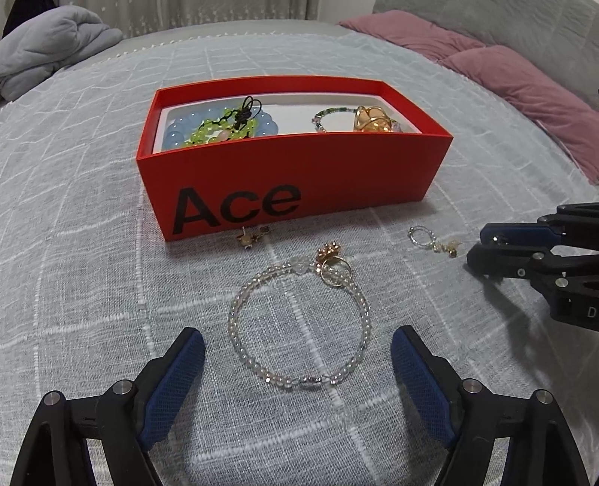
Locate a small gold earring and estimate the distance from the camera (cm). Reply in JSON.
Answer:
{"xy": [252, 237], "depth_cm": 15.4}

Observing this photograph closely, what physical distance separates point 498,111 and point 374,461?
636 mm

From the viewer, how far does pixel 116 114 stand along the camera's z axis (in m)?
0.245

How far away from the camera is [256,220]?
157 mm

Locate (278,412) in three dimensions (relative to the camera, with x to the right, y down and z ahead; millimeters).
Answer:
(-9, 64, 99)

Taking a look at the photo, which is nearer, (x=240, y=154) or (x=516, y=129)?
(x=240, y=154)

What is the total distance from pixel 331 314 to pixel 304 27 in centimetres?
112.6

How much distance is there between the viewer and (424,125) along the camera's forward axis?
0.170 m

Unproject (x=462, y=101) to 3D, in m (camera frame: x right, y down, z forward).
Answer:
(0.294, -0.274, 0.398)

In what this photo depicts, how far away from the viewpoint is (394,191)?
0.175 meters

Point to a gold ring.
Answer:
(322, 276)

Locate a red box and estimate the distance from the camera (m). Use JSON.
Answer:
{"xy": [299, 183], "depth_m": 0.146}

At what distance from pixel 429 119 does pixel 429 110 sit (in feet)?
0.683

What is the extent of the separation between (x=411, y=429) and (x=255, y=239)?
125mm

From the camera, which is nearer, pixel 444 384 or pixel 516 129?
pixel 444 384

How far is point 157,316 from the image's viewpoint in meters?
0.117

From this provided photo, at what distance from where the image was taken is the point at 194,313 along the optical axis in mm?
121

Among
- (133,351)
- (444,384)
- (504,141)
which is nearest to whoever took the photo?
(444,384)

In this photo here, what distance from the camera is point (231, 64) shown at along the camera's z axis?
366mm

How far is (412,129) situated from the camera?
0.578 feet
